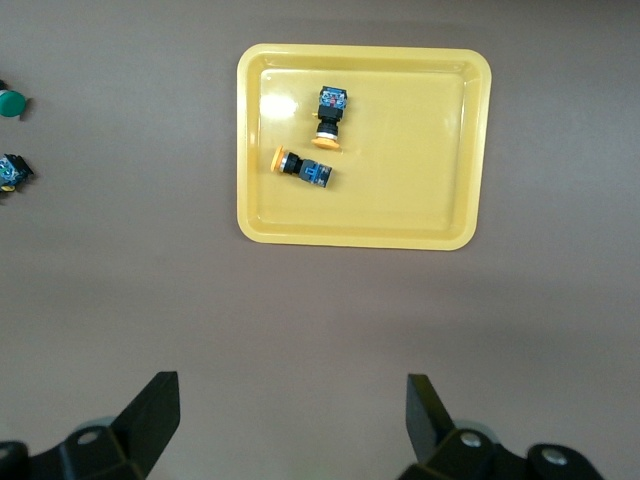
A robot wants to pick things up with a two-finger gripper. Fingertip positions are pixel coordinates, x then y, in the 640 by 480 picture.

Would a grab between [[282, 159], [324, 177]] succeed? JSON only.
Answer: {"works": false, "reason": "too_narrow"}

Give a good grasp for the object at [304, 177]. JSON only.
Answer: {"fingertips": [[296, 185], [308, 151]]}

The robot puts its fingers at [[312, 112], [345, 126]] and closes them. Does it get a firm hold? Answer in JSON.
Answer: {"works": true}

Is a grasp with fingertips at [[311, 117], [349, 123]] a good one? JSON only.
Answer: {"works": true}

